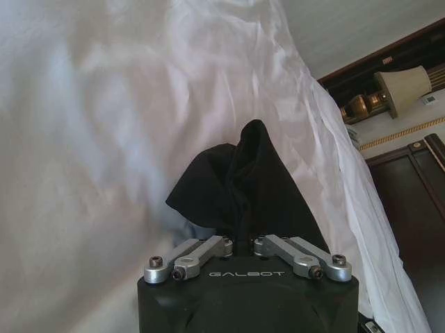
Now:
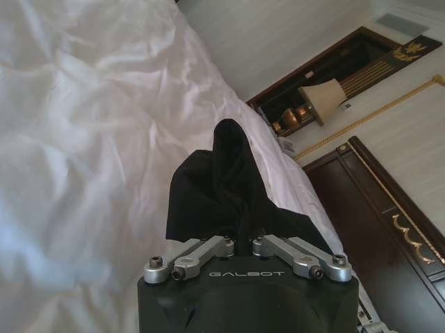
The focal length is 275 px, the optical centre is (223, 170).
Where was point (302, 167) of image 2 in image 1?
[365, 159]
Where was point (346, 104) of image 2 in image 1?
[429, 97]
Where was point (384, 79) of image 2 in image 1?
out of view
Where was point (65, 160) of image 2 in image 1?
[186, 84]
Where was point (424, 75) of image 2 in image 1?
out of view
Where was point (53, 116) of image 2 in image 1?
[173, 35]
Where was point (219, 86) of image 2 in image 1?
[296, 57]
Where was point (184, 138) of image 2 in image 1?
[274, 99]
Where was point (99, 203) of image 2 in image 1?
[214, 141]
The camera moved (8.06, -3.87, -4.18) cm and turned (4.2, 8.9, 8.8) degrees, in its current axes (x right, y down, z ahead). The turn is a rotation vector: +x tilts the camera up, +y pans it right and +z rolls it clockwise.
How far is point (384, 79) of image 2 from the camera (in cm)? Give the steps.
Match in image 1: out of view, so can't triangulate
Depth by eye ≈ 260.3 cm
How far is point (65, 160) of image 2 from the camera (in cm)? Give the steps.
Match in image 1: (186, 84)
Lens distortion: small
With the camera's turn undone = (186, 84) rotated by (-4.2, -8.9, -8.8) degrees = (131, 113)
Parallax in x = 131 − 65 = 66 px
Pixels from centre = 131 − 223 = -92 px
Depth = (focal length × move right − pixels from centre × move ahead) ÷ parallax = (275 × 8.06 − (-92) × (-4.18)) ÷ 66 = (2216.5 − 384.56) ÷ 66 = 1831.94 ÷ 66 = 27.8 cm
